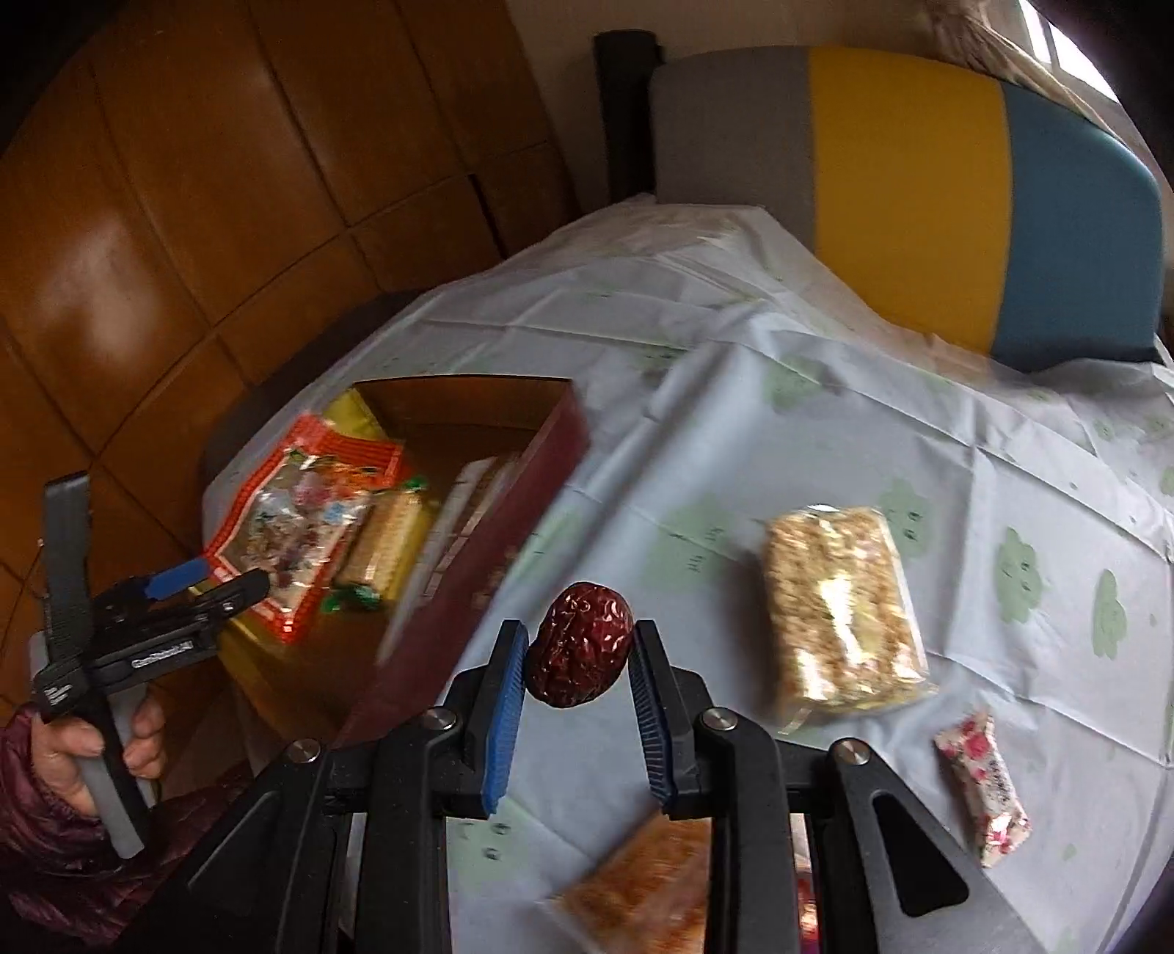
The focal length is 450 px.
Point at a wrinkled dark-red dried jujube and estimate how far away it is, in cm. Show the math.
Position in the image: (580, 656)
Endpoints: (539, 627), (623, 668)
Span in the image = √((623 − 539)² + (668 − 627)²) = 93 px
Physical span ≈ 2.3 cm
Distance from the camera = focal length × physical span ÷ span in the image = 450 × 2.3 ÷ 93 = 11.1 cm
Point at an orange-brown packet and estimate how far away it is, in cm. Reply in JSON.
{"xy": [646, 889], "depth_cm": 12.5}
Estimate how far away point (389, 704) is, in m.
0.18
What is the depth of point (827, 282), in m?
0.60
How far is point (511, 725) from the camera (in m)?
0.09
